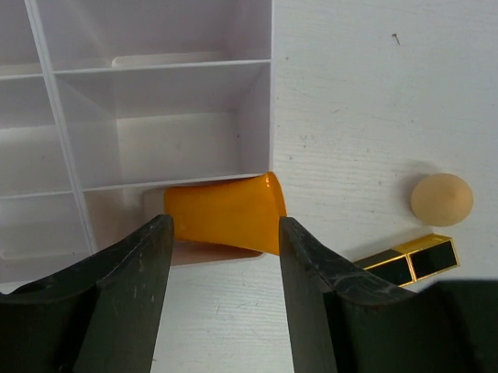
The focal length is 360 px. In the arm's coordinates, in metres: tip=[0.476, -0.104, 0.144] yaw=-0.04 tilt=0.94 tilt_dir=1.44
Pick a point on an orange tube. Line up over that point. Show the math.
Orange tube: at (224, 213)
Going straight down, the gripper lands at: (217, 218)
Offset right in the picture ≈ 0.003 m
Offset up in the picture ≈ 0.003 m
Picture right, in the arm's axes = (cos(yaw), sin(yaw)) = (cos(-0.04), sin(-0.04)) = (0.999, -0.040)
Picture up, in the arm's axes = (-sin(yaw), cos(yaw)) = (0.040, 0.999)
Move = offset right * picture right + offset up * picture up = 0.003 * (0.999, -0.040) + 0.003 * (0.040, 0.999) = (0.003, 0.003) m
Goal = tip + move = (0.476, -0.104) + (0.003, 0.003) = (0.479, -0.101) m
Length of the move = sqrt(0.003^2 + 0.003^2) = 0.004 m
Lined up before moving (within 0.02 m)? 0.004 < 0.02, so yes
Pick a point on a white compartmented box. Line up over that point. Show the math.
White compartmented box: at (61, 81)
Going straight down, the gripper lands at: (217, 218)
Offset right in the picture ≈ -0.072 m
Offset up in the picture ≈ 0.062 m
Picture right, in the arm's axes = (cos(yaw), sin(yaw)) = (cos(-0.04), sin(-0.04)) = (0.999, -0.040)
Picture up, in the arm's axes = (-sin(yaw), cos(yaw)) = (0.040, 0.999)
Move = offset right * picture right + offset up * picture up = -0.072 * (0.999, -0.040) + 0.062 * (0.040, 0.999) = (-0.069, 0.065) m
Goal = tip + move = (0.476, -0.104) + (-0.069, 0.065) = (0.407, -0.039) m
Length of the move = sqrt((-0.069)^2 + 0.065^2) = 0.095 m
Lined up before moving (within 0.02 m)? 0.095 >= 0.02, so no
